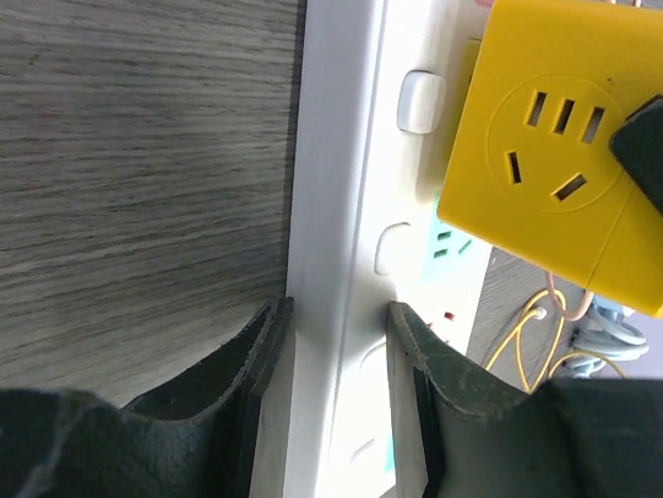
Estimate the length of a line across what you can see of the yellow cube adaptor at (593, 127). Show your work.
True size ≈ 5.6 cm
Opposite edges: (553, 272), (627, 6)
Size in the image = √((627 − 553)² + (272 − 6)²) = 276 px
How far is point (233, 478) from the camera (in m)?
0.07
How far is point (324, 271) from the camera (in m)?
0.13
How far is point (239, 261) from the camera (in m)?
0.13
